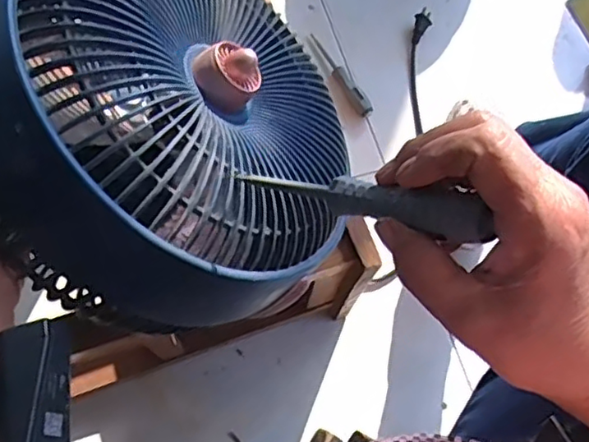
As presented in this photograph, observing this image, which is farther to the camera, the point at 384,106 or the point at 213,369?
the point at 384,106

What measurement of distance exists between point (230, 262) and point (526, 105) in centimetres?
72.1

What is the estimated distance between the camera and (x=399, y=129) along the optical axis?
0.867m

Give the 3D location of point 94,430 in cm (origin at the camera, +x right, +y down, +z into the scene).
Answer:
(-21.7, 22.8, 68.3)

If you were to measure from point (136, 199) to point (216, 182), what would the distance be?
0.162ft

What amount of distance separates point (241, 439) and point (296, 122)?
16.34 inches

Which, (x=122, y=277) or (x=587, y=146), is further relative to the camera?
(x=587, y=146)

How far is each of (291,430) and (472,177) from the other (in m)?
0.542

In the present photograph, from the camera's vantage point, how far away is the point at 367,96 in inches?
34.27

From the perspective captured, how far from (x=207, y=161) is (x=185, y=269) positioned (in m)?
0.064

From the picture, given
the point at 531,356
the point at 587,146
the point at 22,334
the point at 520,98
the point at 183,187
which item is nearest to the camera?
the point at 531,356

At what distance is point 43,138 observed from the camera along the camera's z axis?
0.319 metres

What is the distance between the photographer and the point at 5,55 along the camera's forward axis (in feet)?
1.074

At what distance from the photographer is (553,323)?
0.247 meters

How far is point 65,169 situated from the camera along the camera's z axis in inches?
12.72

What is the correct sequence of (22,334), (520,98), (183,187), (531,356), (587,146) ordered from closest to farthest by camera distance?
(531,356) → (22,334) → (183,187) → (587,146) → (520,98)

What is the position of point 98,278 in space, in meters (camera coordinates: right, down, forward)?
(-0.113, 0.033, 0.362)

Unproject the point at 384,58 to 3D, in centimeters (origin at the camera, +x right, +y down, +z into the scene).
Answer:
(12.9, -23.2, 89.9)

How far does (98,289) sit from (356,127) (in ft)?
1.892

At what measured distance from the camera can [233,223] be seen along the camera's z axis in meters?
0.368

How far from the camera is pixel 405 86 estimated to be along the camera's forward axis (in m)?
0.876

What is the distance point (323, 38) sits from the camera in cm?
91.2

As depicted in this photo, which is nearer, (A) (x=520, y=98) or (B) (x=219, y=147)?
(B) (x=219, y=147)
